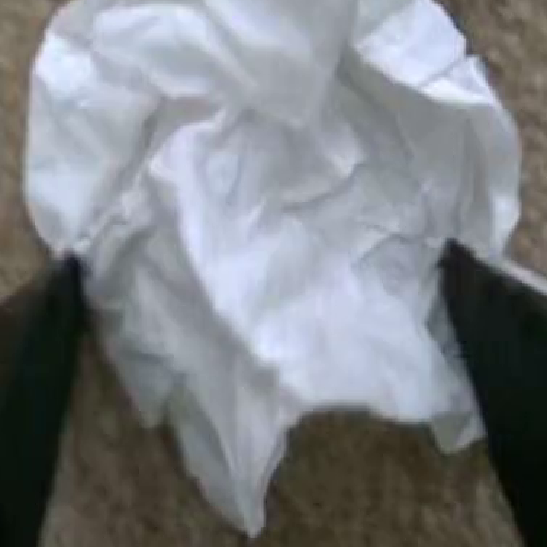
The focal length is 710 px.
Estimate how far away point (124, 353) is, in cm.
12.4
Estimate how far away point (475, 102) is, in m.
0.12
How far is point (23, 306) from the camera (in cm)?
10.2
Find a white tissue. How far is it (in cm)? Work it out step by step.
Pixel: (269, 129)
Endpoints: (51, 247), (483, 72)
Span in pixels = sqrt((483 - 51)^2 + (247 - 72)^2) = 466 px
Actual span ≈ 7.7 cm
Depth = focal length * actual span / span in pixels = 710 * 7.7 / 466 = 11.7 cm
